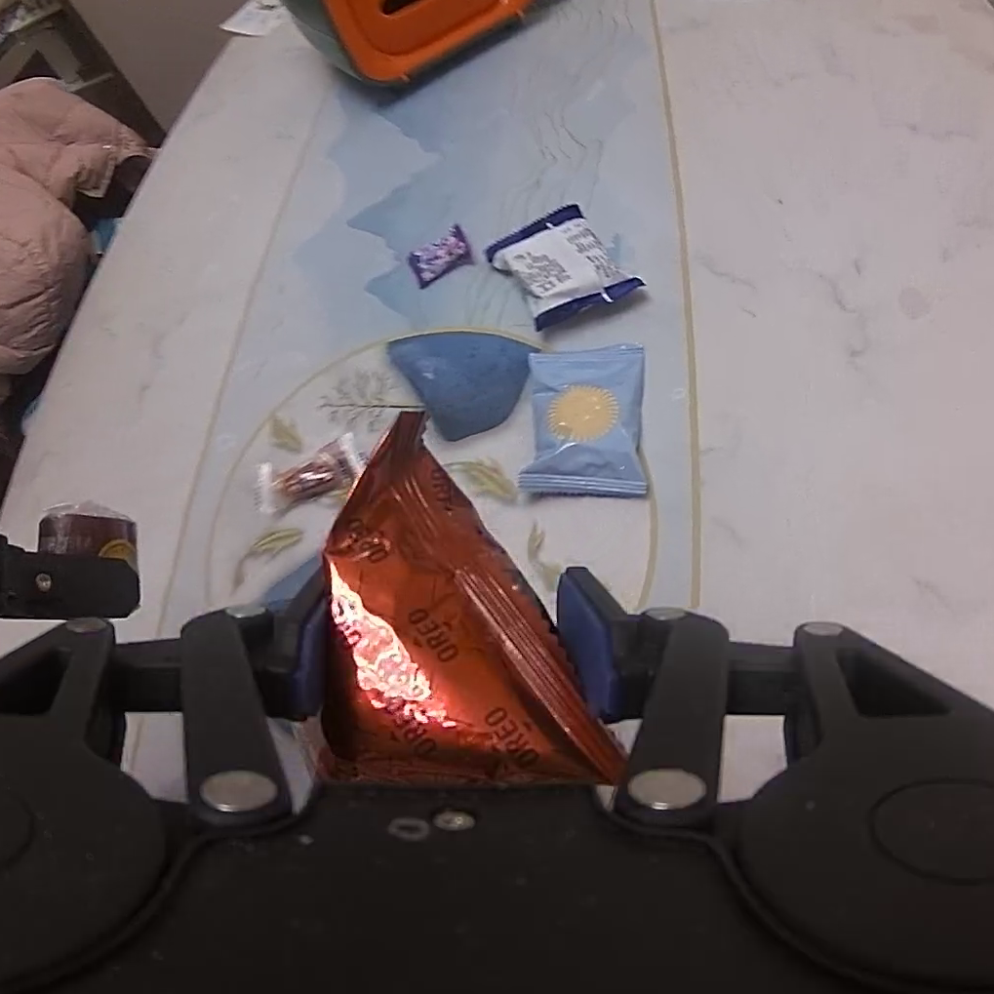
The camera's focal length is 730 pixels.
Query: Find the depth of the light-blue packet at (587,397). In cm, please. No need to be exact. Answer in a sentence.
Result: Looking through the camera, the light-blue packet at (587,397) is about 36 centimeters away.
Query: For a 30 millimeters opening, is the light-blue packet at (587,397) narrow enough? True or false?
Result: False
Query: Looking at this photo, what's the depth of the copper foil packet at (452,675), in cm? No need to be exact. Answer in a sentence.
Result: The copper foil packet at (452,675) appears at a camera distance of 11 centimeters.
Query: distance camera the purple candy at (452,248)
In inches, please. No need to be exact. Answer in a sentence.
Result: The range from the camera to the purple candy at (452,248) is 18 inches.
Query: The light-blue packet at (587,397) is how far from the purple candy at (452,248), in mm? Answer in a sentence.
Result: The light-blue packet at (587,397) lies at a distance from the purple candy at (452,248) of about 144 millimeters.
